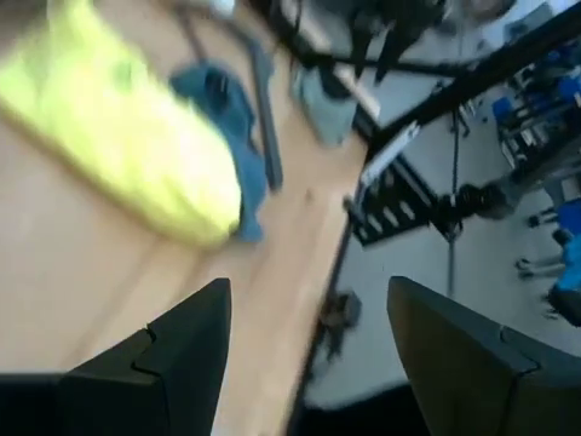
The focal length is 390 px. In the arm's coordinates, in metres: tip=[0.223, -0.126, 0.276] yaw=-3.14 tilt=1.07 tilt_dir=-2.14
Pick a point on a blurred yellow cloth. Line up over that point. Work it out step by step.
Blurred yellow cloth: pixel (116, 150)
Where the gripper would land: (18, 375)
Offset right in the picture ≈ 0.021 m
Offset up in the picture ≈ 0.202 m
Picture right, in the arm's axes = (cos(yaw), sin(yaw)) = (cos(-3.14), sin(-3.14)) = (-1.000, -0.002)
Picture up, in the arm's axes = (-sin(yaw), cos(yaw)) = (0.002, -1.000)
Move = offset right * picture right + offset up * picture up = 0.021 * (-1.000, -0.002) + 0.202 * (0.002, -1.000) = (-0.021, -0.202) m
New position = tip + move = (0.223, -0.126) + (-0.021, -0.202) = (0.202, -0.328) m
Distance to move = sqrt((-0.021)^2 + (-0.202)^2) = 0.203 m
Lined up already (within 0.02 m)? 0.203 >= 0.02, so no
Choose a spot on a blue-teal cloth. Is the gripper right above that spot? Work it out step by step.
Blue-teal cloth: pixel (220, 102)
Where the gripper would land: (18, 375)
Offset right in the picture ≈ 0.135 m
Offset up in the picture ≈ 0.338 m
Picture right, in the arm's axes = (cos(yaw), sin(yaw)) = (cos(-3.14), sin(-3.14)) = (-1.000, -0.002)
Picture up, in the arm's axes = (-sin(yaw), cos(yaw)) = (0.002, -1.000)
Move = offset right * picture right + offset up * picture up = 0.135 * (-1.000, -0.002) + 0.338 * (0.002, -1.000) = (-0.134, -0.338) m
New position = tip + move = (0.223, -0.126) + (-0.134, -0.338) = (0.089, -0.464) m
Distance to move = sqrt((-0.134)^2 + (-0.338)^2) = 0.364 m
Lined up (within 0.02 m)? 0.364 >= 0.02, so no
